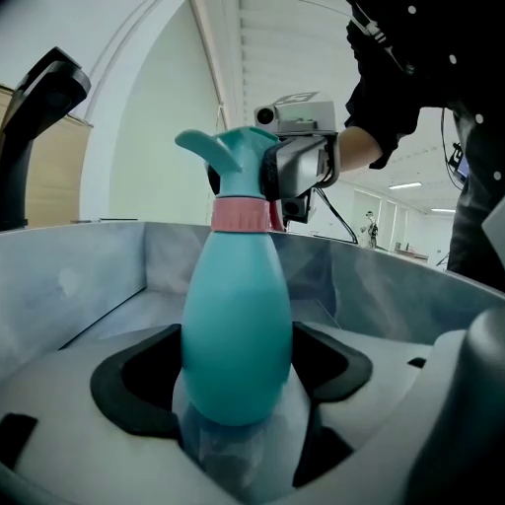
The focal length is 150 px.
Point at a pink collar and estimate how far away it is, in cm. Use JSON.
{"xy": [241, 213], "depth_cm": 8.3}
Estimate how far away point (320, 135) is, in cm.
11.1
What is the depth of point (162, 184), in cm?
77.5
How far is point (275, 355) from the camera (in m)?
0.08
